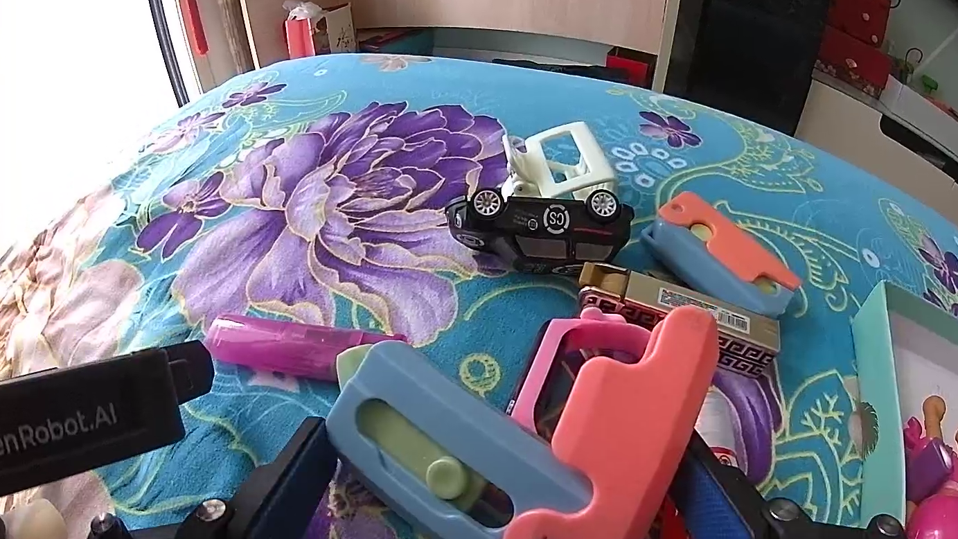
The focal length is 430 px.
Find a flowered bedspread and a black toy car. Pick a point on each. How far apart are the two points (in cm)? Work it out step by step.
Flowered bedspread: at (371, 190), depth ≈ 21.5 cm
Black toy car: at (544, 231), depth ≈ 15.6 cm
Gap in the image plane ≈ 9.1 cm
Depth gap = 21.5 - 15.6 = 5.9 cm
Straight-line distance = √(gap in the image plane² + depth gap²) = √(9.1² + 5.9²) = 10.8 cm
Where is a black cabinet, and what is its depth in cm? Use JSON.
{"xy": [752, 30], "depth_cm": 78.1}
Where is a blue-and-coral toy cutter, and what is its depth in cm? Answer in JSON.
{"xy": [468, 453], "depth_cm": 9.4}
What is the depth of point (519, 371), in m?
0.145
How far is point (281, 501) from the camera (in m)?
0.076
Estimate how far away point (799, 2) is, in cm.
65.1
